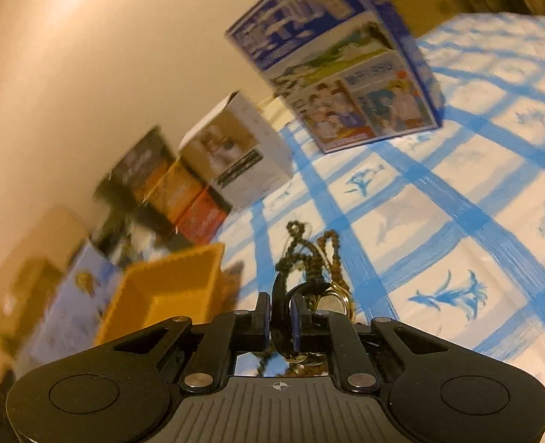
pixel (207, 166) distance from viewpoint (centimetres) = 50.5
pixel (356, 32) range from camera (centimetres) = 27.4
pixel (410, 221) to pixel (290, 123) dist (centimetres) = 57.5
